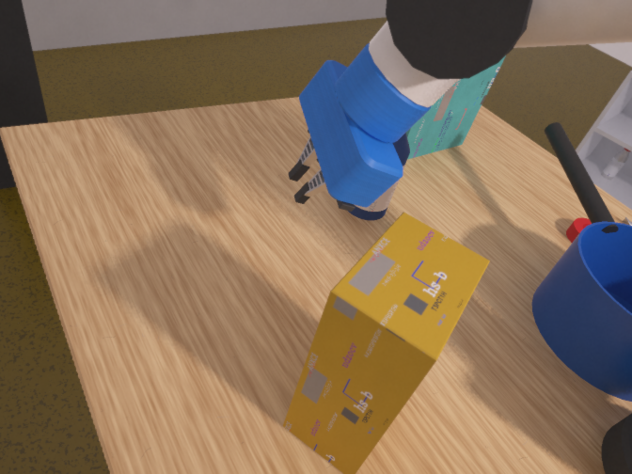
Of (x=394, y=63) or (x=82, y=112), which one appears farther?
(x=82, y=112)

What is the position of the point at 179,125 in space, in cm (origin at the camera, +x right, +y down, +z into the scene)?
(-18.8, -15.3, 62.9)

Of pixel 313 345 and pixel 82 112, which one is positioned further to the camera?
pixel 82 112

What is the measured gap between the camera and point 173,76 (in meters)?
2.212

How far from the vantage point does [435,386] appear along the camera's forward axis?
1.349 feet

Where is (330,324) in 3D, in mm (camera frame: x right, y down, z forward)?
(8, 50, 258)

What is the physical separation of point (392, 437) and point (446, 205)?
0.350m

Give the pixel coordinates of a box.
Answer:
[380,339]

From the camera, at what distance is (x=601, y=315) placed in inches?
16.32

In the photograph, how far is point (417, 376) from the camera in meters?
0.239

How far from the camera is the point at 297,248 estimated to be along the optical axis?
1.650 feet

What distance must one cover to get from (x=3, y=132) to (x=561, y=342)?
66.8cm

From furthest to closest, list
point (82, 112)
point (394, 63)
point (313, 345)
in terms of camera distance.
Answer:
1. point (82, 112)
2. point (394, 63)
3. point (313, 345)

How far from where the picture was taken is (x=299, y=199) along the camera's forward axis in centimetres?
42.0

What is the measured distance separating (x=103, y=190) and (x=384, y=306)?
0.389 m

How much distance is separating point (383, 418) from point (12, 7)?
4.523 feet

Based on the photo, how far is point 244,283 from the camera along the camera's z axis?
1.484ft

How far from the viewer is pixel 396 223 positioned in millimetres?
296
